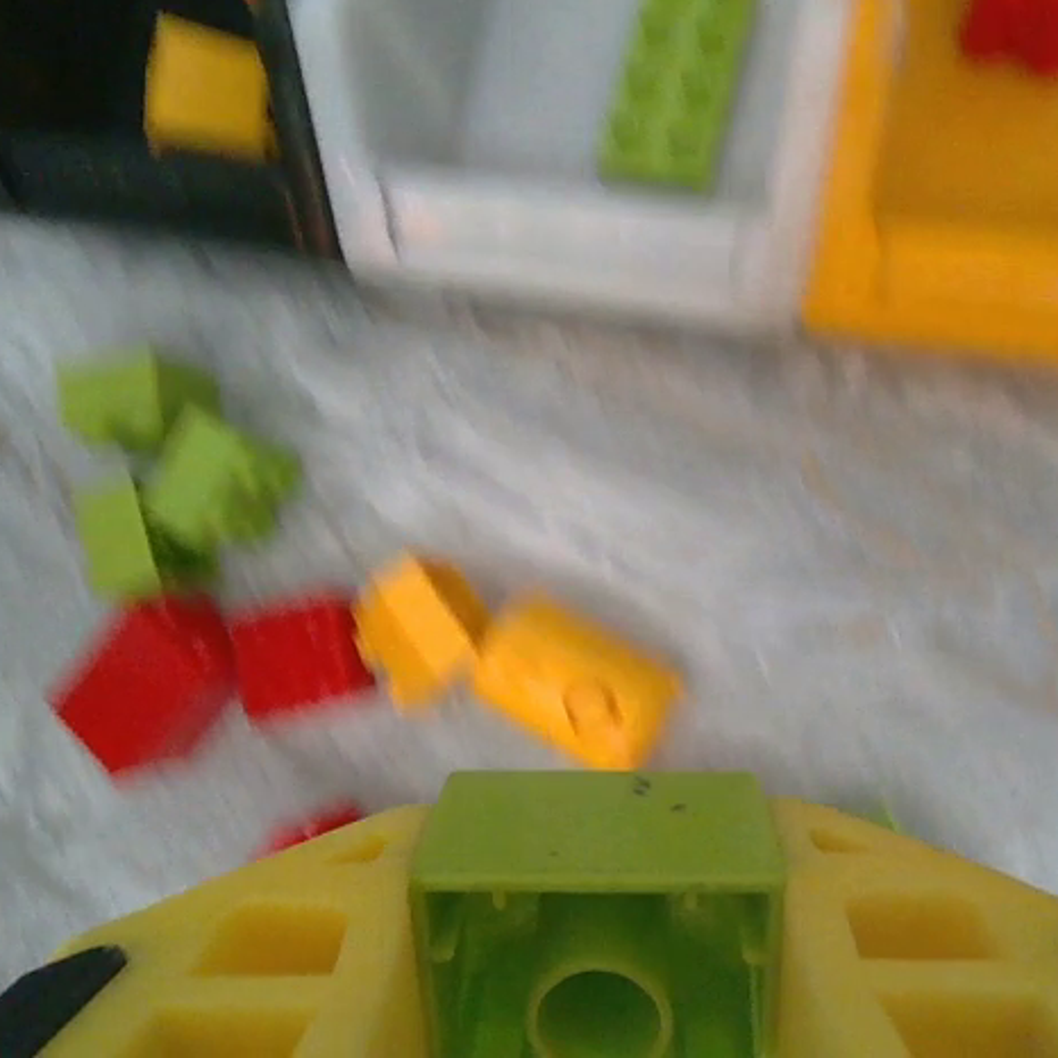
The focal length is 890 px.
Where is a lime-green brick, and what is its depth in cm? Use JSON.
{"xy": [595, 911], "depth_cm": 7.8}
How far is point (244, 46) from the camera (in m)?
0.28
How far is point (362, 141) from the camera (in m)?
0.22
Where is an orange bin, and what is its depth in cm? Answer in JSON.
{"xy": [970, 200], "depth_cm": 23.6}
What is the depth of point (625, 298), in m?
0.23
